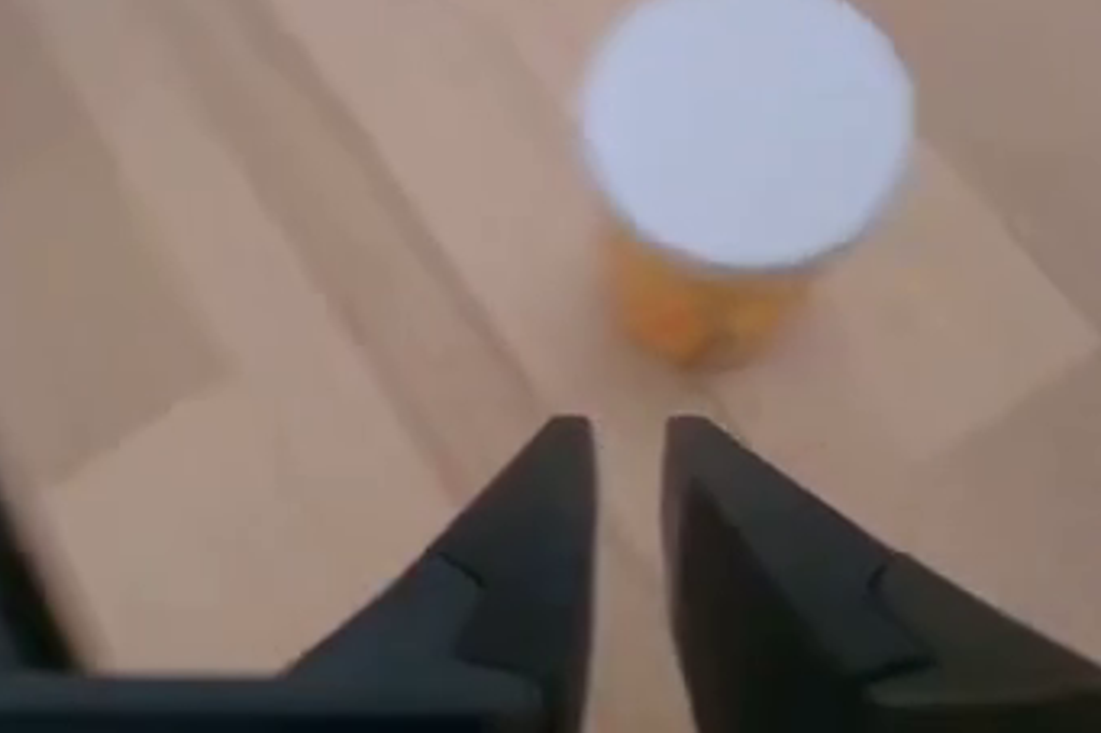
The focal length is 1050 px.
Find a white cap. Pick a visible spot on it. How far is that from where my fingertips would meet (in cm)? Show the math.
Where the fingertips would meet: at (628, 484), depth ≈ 10.9 cm
White cap: at (744, 85), depth ≈ 14.2 cm
Forward = object depth - fingertip depth = 14.2 - 10.9 = 3.3 cm
Right of the fingertips ≈ 1.9 cm
Down from the fingertips ≈ -4.8 cm
Total distance = √(forward² + right² + down²) = √(3.3² + 1.9² + (-4.8)²) = 6.1 cm
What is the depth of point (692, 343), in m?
0.18
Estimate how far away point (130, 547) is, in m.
0.19
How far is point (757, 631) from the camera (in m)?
0.08
